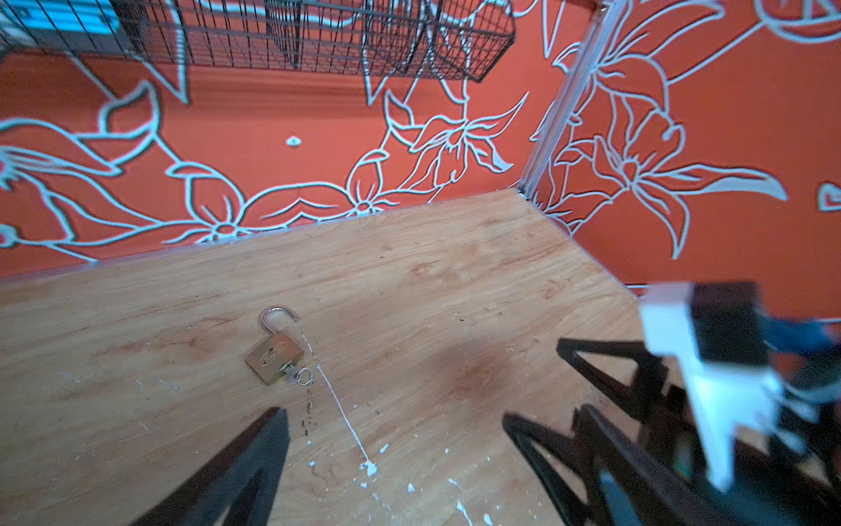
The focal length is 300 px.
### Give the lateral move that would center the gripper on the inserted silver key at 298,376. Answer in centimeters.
left by 14.8cm

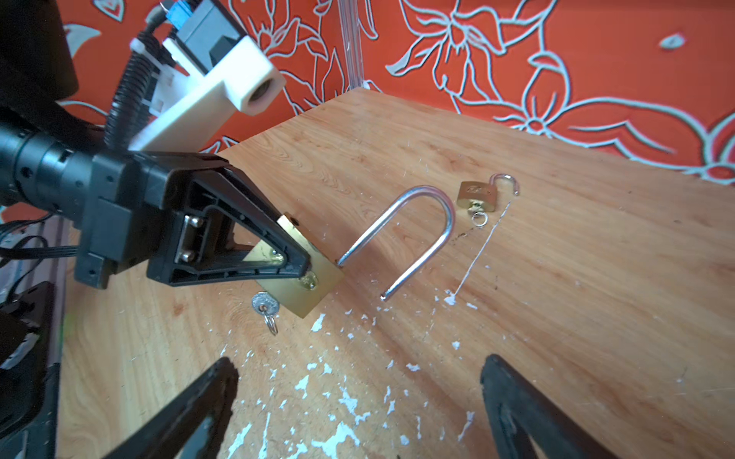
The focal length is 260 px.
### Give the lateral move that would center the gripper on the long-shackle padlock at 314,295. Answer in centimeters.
left by 2.9cm

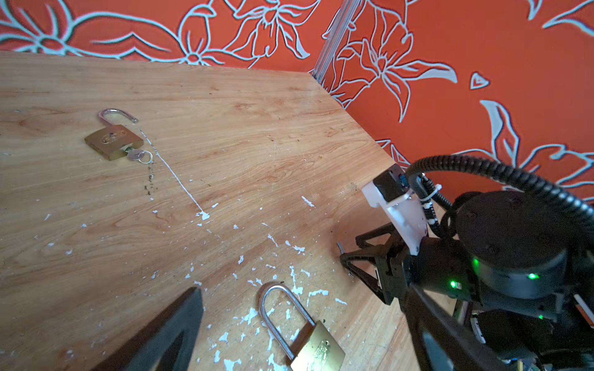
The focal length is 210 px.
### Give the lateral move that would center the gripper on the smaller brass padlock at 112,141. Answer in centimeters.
left by 25.3cm

